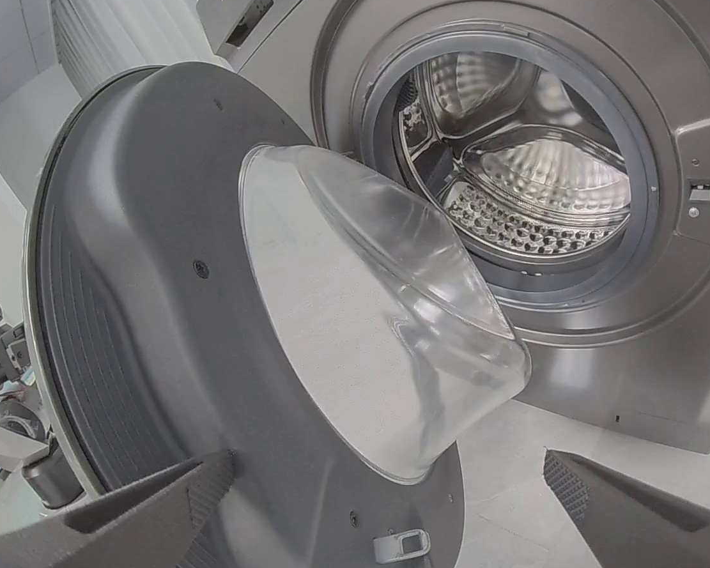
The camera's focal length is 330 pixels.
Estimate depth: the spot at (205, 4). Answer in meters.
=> 0.341 meters
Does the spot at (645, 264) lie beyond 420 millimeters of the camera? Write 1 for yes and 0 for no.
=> 0
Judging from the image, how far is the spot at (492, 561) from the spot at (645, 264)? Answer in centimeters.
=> 49.0 centimeters
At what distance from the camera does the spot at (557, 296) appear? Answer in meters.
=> 0.337 meters
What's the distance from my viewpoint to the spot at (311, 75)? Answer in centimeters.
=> 34.1 centimeters
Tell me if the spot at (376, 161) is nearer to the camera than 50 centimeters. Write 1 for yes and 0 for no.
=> 1
